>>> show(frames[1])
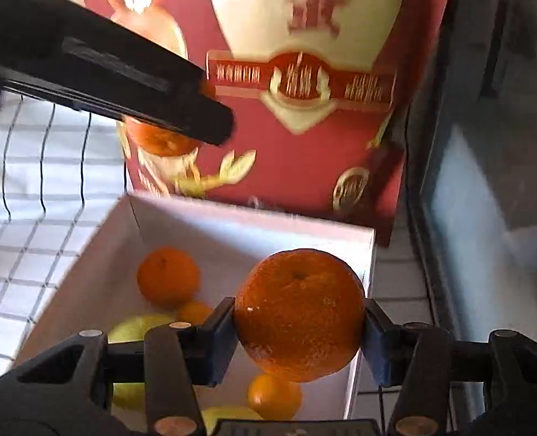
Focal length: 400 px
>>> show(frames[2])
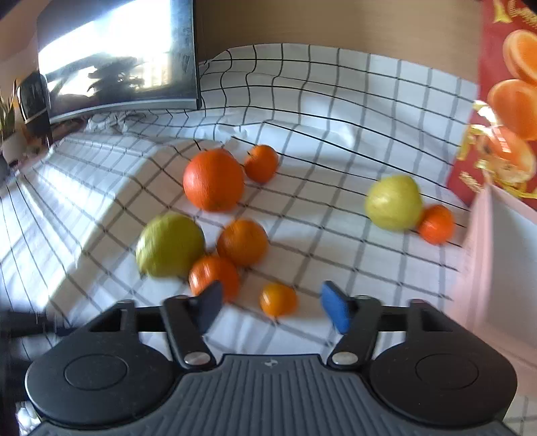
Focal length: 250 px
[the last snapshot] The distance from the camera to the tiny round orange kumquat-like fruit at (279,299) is 0.189m.
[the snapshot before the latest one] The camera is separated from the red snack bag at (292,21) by 0.214m.
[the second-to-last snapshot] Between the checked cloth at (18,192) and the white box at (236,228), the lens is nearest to the white box.
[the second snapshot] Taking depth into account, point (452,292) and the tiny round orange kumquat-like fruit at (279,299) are 0.176m apart.
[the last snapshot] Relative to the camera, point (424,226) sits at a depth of 0.233m.
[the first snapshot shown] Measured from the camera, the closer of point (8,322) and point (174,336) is point (174,336).
